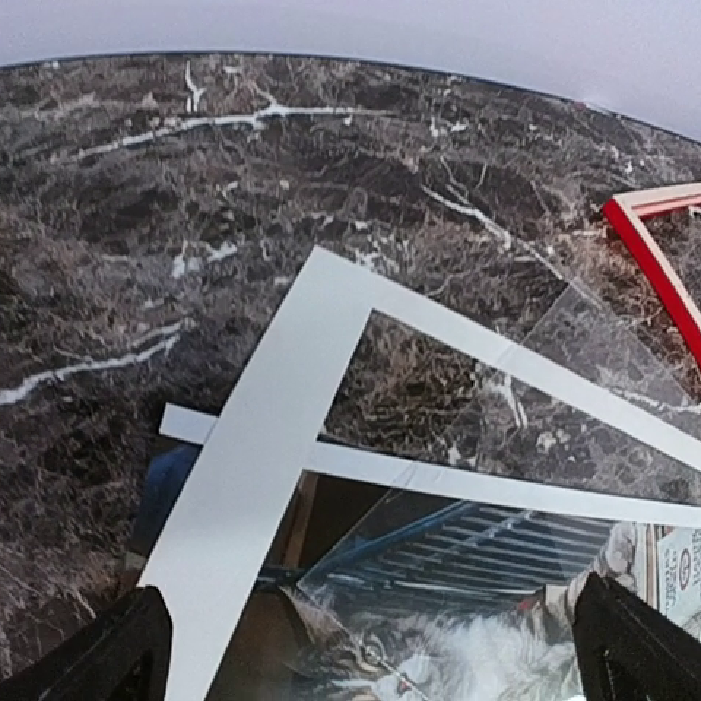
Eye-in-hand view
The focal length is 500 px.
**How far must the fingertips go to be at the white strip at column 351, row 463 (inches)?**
7 in

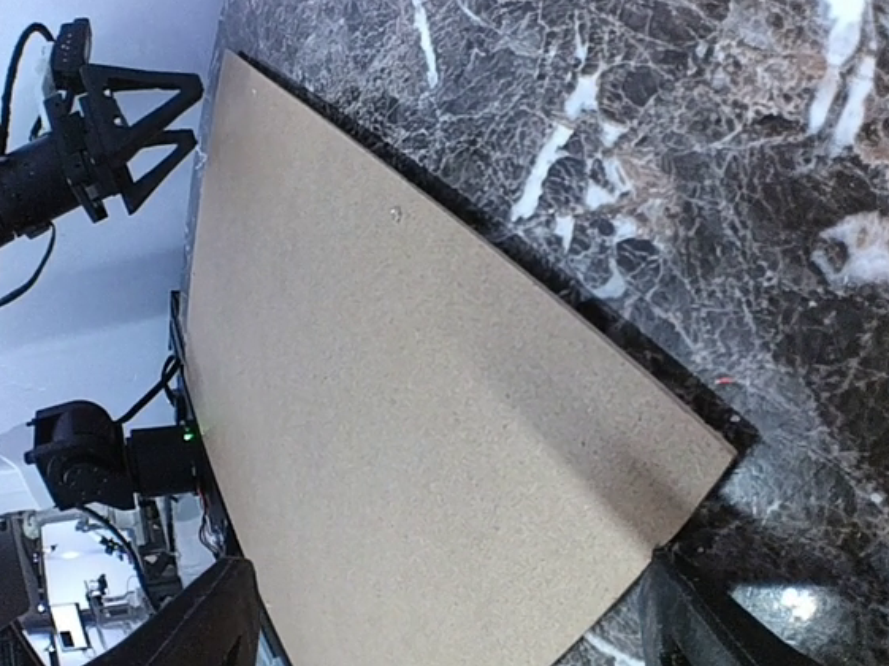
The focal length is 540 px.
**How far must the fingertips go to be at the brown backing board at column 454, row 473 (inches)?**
2 in

